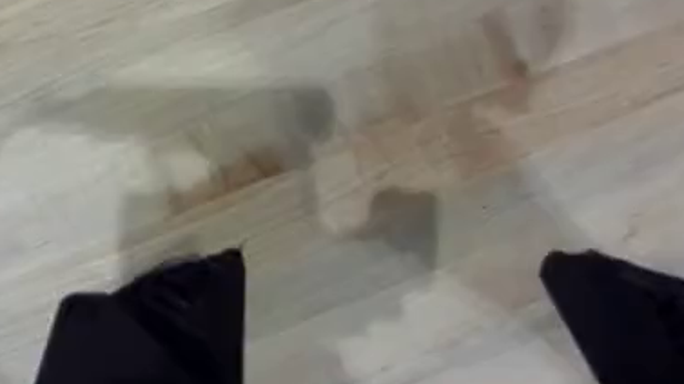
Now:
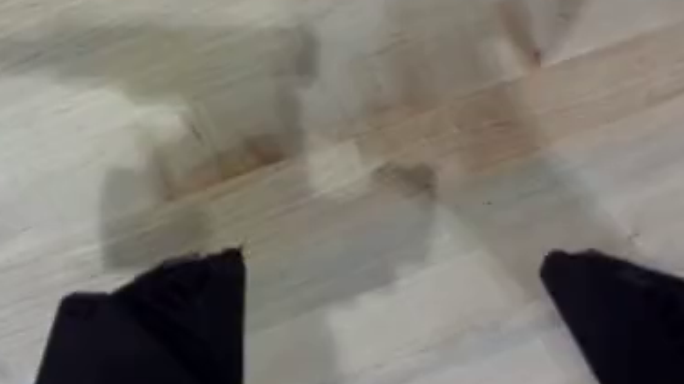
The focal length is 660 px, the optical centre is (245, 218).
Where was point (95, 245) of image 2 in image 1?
[108, 257]
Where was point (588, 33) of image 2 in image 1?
[570, 42]
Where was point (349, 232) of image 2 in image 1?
[350, 239]
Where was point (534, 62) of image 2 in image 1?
[518, 72]
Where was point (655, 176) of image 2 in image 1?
[647, 176]
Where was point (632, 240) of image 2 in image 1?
[628, 239]
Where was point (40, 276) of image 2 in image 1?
[57, 288]
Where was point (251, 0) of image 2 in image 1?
[248, 25]
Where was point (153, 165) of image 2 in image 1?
[161, 180]
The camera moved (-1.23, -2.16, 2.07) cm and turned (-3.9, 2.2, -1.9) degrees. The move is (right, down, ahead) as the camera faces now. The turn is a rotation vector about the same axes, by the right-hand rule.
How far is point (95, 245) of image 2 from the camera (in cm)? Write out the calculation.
In image 1: (108, 257)
Lens distortion: small
Without the rotation = (108, 257) rotated by (3.9, -2.2, 1.9) degrees = (81, 207)
Parallax in y = 207 - 245 = -38 px
Pixels from centre = 207 - 218 = -11 px
Depth = (focal length * move down - pixels from centre * move ahead) / parallax = (660 * (-2.16) - (-11) * 2.07) / (-38) = (-1425.6 - (-22.77)) / (-38) = -1402.83 / (-38) = 36.9 cm
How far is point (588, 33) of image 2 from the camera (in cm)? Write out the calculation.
In image 1: (570, 42)
Lens distortion: small
Without the rotation = (570, 42) rotated by (3.9, -2.2, 1.9) degrees = (552, 7)
Parallax in x = 552 - 588 = -36 px
Pixels from centre = 552 - 245 = 307 px
Depth = (focal length * move right - pixels from centre * move ahead) / parallax = (660 * (-1.23) - 307 * 2.07) / (-36) = (-811.8 - 635.49) / (-36) = -1447.29 / (-36) = 40.2 cm
